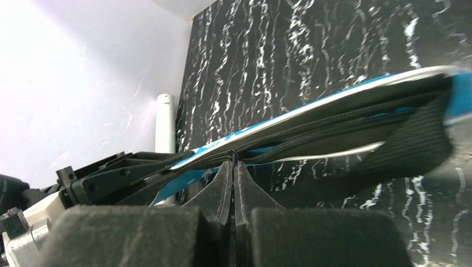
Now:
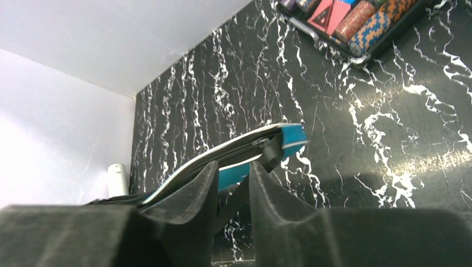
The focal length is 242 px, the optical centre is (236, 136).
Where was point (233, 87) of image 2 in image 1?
[317, 23]
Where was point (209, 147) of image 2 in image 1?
[272, 96]
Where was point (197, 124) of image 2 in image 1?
[261, 65]
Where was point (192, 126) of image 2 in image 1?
[254, 66]
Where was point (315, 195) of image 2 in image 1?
[409, 191]
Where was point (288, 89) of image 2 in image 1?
[403, 35]
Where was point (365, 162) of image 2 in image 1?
out of view
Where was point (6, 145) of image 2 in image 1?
[62, 58]
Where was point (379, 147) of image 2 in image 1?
out of view
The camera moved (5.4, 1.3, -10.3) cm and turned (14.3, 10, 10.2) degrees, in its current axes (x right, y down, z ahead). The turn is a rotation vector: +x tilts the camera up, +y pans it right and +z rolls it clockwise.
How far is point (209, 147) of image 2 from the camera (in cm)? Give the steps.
In image 1: (272, 96)
Lens distortion: small
With the camera's turn undone = (272, 96) rotated by (-14.3, -10, -10.2) degrees = (227, 155)
Parallax in x = 227 - 209 = 18 px
Pixels from centre = 227 - 236 = -9 px
Depth = (focal length * move right - pixels from centre * move ahead) / parallax = (242 * 5.4 - (-9) * (-10.3)) / 18 = (1306.8 - 92.7) / 18 = 1214.1 / 18 = 67.4 cm
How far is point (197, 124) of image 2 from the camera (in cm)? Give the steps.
In image 1: (261, 65)
Lens distortion: small
With the camera's turn undone = (261, 65) rotated by (-14.3, -10, -10.2) degrees = (211, 128)
Parallax in x = 211 - 197 = 14 px
Pixels from centre = 211 - 236 = -25 px
Depth = (focal length * move right - pixels from centre * move ahead) / parallax = (242 * 5.4 - (-25) * (-10.3)) / 14 = (1306.8 - 257.5) / 14 = 1049.3 / 14 = 75.0 cm
